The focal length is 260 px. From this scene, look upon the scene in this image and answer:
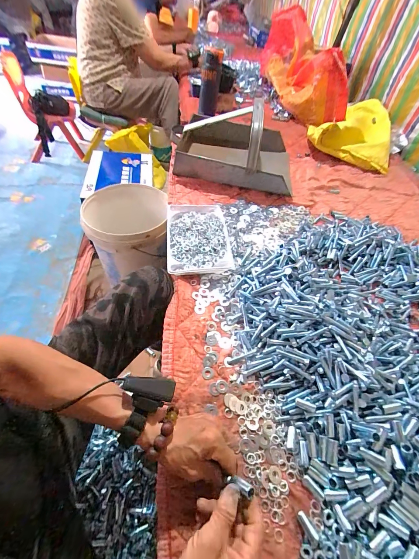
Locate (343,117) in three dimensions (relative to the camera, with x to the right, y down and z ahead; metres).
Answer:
(0.521, -0.629, 0.991)

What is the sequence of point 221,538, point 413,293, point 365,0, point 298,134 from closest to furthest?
point 221,538, point 413,293, point 298,134, point 365,0

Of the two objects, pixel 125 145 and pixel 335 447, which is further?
pixel 125 145

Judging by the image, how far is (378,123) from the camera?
39.45 inches

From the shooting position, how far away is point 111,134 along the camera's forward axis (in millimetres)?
1343

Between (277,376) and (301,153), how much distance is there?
85.4 centimetres

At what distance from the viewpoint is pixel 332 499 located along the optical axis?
36.0 cm

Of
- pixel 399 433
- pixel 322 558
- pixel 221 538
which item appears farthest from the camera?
pixel 399 433

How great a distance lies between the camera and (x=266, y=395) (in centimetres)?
45.2

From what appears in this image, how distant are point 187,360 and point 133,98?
1.369m

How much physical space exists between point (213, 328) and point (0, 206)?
4.418 feet

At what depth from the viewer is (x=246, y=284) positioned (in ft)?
1.876

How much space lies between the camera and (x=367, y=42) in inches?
47.69

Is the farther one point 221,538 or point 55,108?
point 55,108

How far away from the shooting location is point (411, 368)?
18.43 inches

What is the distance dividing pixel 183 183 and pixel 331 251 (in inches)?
18.29

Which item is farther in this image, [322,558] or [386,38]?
[386,38]

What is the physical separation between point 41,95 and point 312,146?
1.285 m

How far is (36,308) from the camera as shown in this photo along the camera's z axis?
3.484 feet

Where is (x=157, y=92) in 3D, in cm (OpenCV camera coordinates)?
(-24.1, -86.2, 118.1)

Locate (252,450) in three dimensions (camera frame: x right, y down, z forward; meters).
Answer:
(0.068, 0.270, 0.403)

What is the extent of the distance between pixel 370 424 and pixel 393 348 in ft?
0.568

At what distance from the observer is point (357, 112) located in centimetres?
109.2
